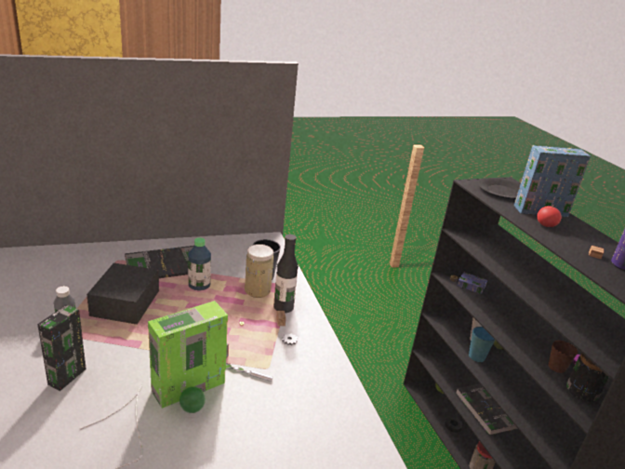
> So how far away from us is the box at (123,293) in this picture?
1.42 m
> farther from camera: the ball at (192,399) or the bottle at (199,266)?
the bottle
> how about the spot at (405,321), is it farther than 5 m from the camera
(Y/N)
N
> Order the spot at (233,337) and the spot at (34,426) by distance to the camera: which is closest?
the spot at (34,426)
> Which is closer to the camera if you compare the spot at (69,336) and the spot at (98,301)?
the spot at (69,336)
> Give me the range from the camera to the spot at (124,345).
1.36 m
> How far does the ball at (192,399) sit from the box at (123,293)?
0.41 m
> What is the distance between the camera and the spot at (90,110)?
1.57 m
